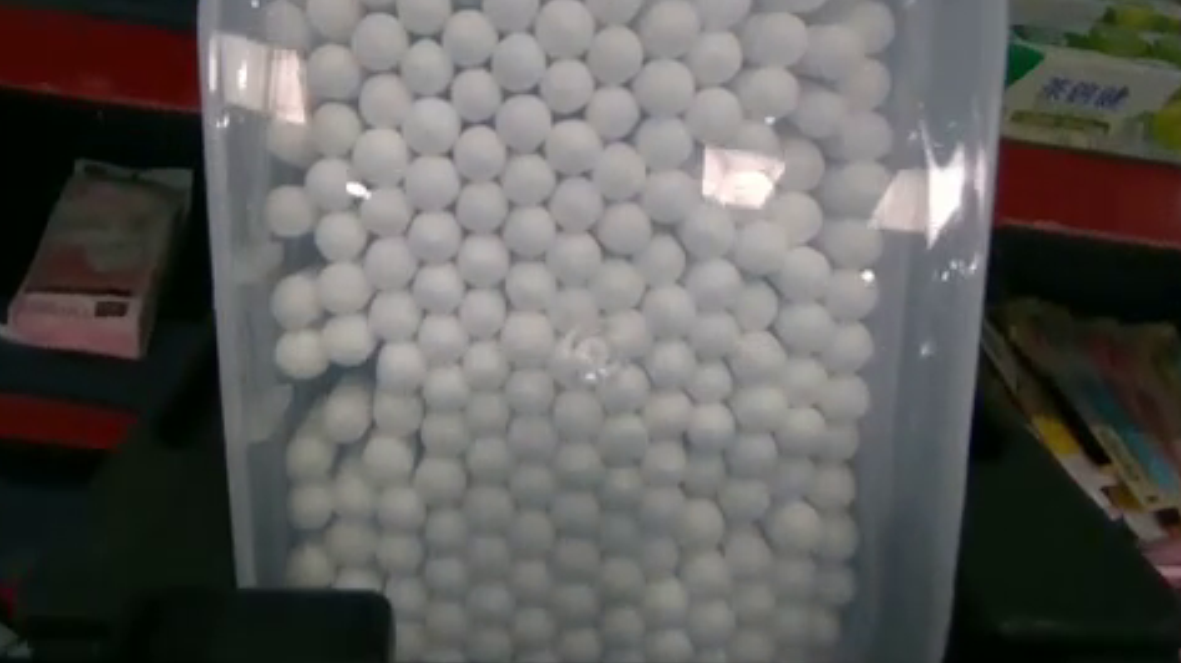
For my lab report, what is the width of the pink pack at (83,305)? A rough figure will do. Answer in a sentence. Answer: To grasp the pink pack at (83,305), the gripper must open about 120 millimeters.
